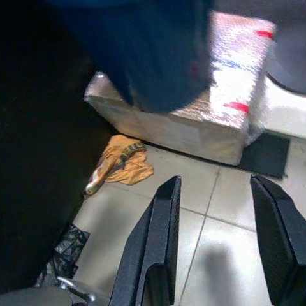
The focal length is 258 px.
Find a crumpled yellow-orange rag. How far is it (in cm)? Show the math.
Position in the image: (120, 163)
Opposite edges: (109, 140), (120, 182)
Size in the image = √((120 - 109)² + (182 - 140)²) = 43 px
Real size ≈ 13.6 cm
Depth = focal length × real size / size in the image = 258 × 13.6 / 43 = 81.6 cm
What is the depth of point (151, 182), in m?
0.784
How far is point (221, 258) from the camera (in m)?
0.683
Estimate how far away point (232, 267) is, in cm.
67.2
